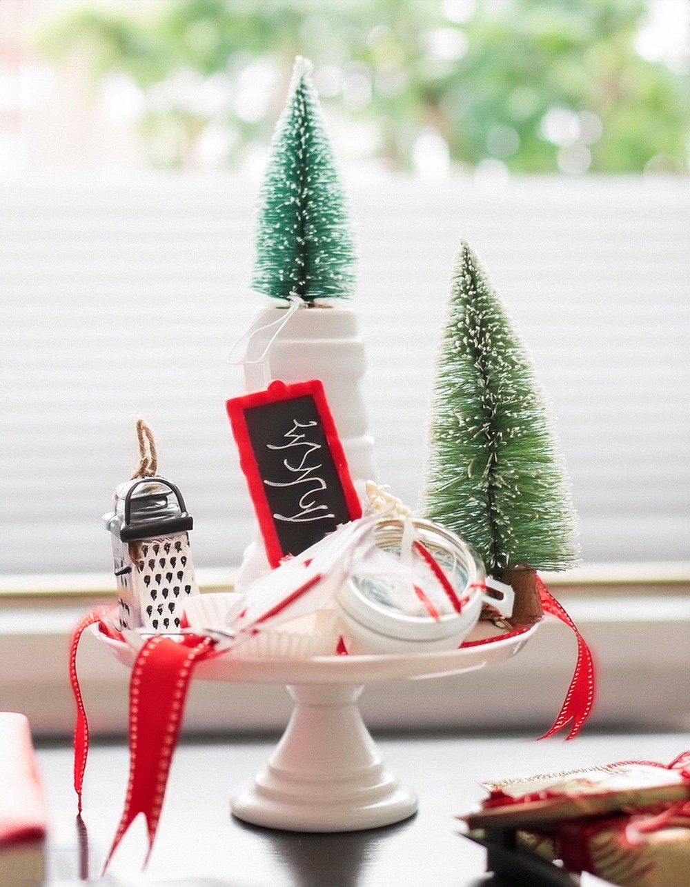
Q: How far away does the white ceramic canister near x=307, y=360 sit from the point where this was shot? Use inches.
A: Approximately 31.6 in
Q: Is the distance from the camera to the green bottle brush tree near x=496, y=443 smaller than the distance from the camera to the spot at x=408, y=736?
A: Yep
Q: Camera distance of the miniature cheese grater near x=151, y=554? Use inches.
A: Approximately 30.6 in
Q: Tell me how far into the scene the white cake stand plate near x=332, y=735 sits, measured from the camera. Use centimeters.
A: Approximately 78.8 cm
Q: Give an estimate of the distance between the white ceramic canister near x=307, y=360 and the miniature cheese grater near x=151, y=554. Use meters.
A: Approximately 0.120 m
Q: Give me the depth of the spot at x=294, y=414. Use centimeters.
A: Approximately 78.6 cm
